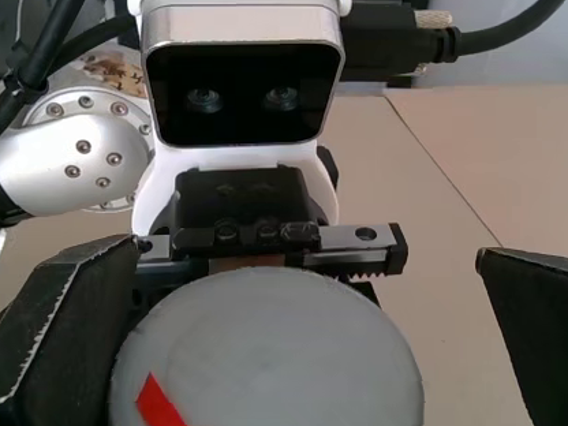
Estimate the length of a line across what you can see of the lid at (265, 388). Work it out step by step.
Actual size ≈ 4.4 cm
Edge pixels: (116, 364), (422, 415)
Apparent size = √((422 − 116)² + (415 − 364)²) = 310 px
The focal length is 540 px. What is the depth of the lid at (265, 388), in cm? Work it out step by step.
Depth = focal length × actual size ÷ apparent size = 540 × 4.4 ÷ 310 = 7.7 cm
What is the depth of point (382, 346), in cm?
8.0
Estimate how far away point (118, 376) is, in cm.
7.8
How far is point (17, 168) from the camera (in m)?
0.198
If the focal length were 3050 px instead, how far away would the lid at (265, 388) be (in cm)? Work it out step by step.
Depth = focal length × actual size ÷ apparent size = 3050 × 4.4 ÷ 310 = 43.3 cm
